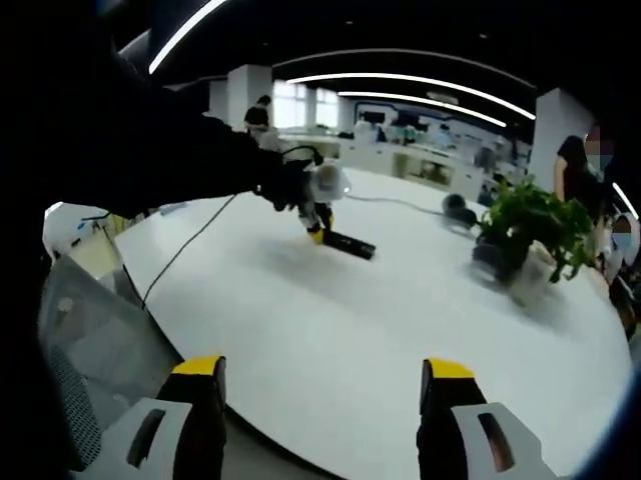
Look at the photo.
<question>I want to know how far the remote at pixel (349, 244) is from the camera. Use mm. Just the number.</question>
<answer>462</answer>
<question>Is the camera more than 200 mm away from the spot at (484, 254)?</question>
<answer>Yes</answer>
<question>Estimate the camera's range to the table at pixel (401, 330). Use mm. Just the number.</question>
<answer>299</answer>
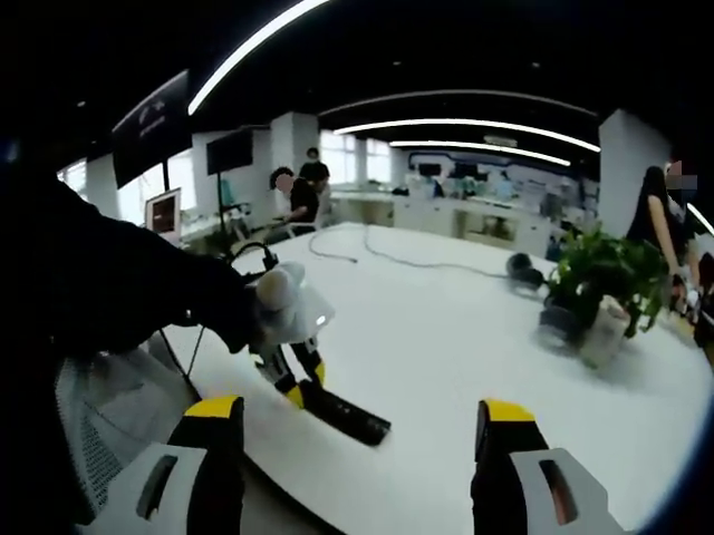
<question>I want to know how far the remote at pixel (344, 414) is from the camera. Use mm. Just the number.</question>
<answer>271</answer>
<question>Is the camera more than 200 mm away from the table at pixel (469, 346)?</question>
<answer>Yes</answer>
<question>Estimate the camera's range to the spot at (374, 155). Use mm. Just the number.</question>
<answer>5261</answer>
